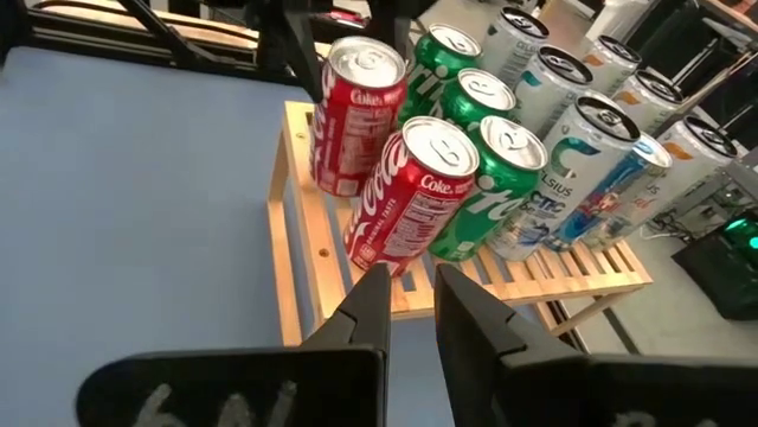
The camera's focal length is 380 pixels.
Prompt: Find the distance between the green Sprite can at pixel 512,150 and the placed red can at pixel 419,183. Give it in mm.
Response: 85

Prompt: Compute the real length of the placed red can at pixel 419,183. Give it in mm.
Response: 126

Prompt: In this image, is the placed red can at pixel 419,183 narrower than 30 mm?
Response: No

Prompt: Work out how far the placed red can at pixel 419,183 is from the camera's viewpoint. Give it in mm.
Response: 233

